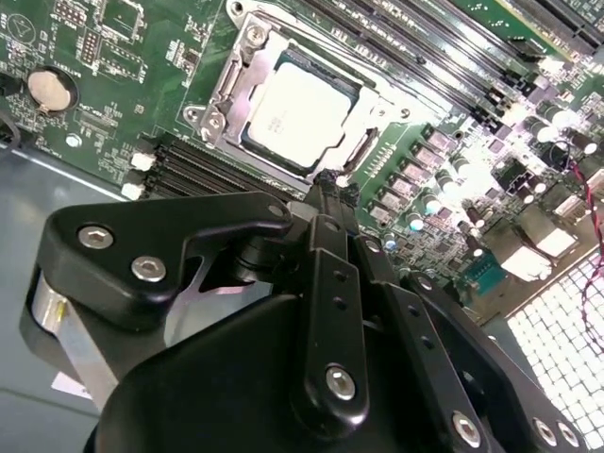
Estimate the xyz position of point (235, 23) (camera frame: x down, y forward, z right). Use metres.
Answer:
(-0.091, 0.168, -0.029)

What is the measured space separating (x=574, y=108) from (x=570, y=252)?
7.6 centimetres

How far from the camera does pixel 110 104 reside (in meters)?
0.19

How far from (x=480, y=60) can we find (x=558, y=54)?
0.03 metres

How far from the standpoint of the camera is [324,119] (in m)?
0.18

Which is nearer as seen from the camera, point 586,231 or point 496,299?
point 586,231

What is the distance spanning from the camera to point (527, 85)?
0.548 feet

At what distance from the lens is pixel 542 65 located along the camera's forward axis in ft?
0.54

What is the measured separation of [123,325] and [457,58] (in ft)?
0.58

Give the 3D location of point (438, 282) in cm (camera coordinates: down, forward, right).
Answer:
(3.9, 25.4, 9.4)

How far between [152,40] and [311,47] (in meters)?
0.07

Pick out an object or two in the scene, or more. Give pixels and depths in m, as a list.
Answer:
- green motherboard (124,57): 0.179 m
- cpu cover (225,87): 0.180 m

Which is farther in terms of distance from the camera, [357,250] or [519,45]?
[519,45]

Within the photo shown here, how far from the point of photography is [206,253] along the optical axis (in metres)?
0.09

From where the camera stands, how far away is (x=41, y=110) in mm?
188

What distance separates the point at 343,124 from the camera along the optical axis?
7.37 inches

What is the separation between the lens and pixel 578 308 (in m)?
0.19

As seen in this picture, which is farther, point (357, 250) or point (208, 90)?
point (208, 90)
